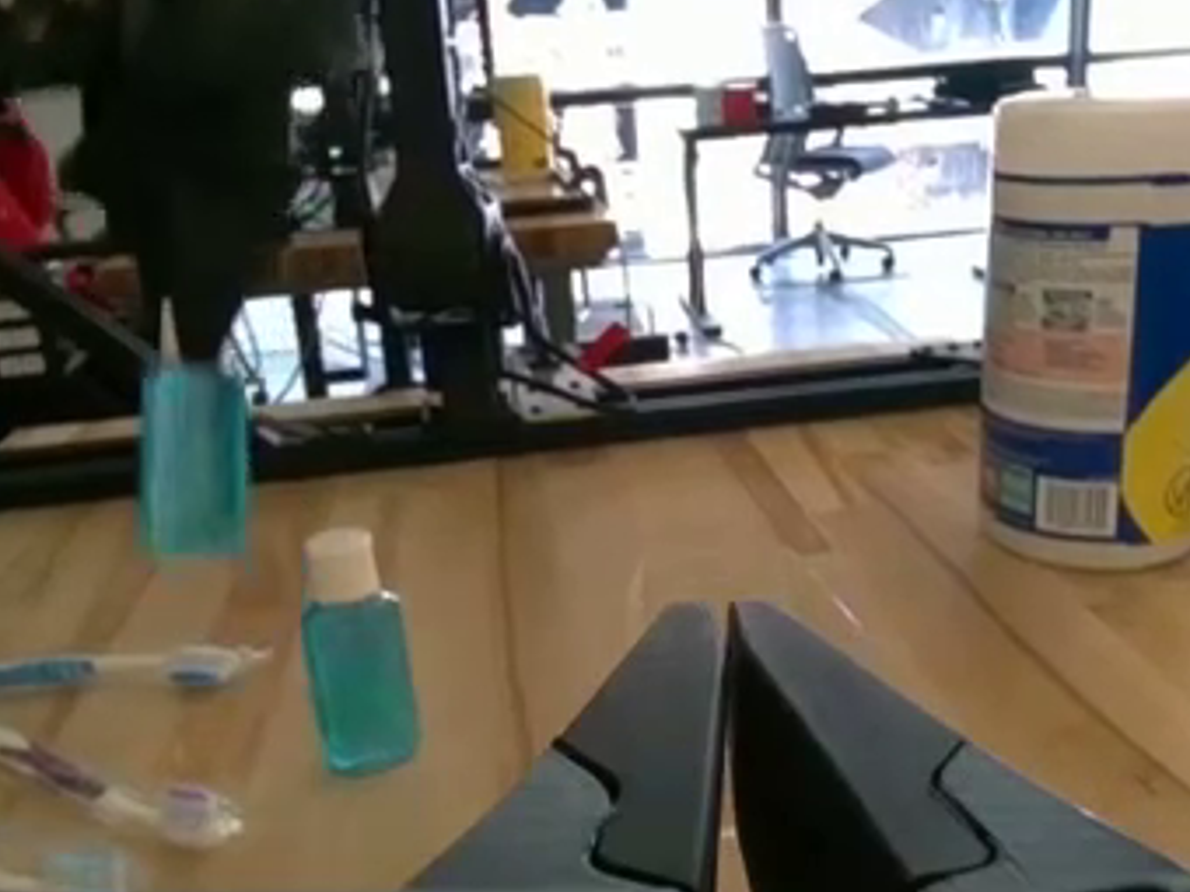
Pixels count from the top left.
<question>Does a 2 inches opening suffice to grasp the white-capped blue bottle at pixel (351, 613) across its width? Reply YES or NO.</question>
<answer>YES</answer>
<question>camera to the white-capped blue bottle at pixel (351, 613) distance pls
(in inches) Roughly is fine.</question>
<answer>16</answer>
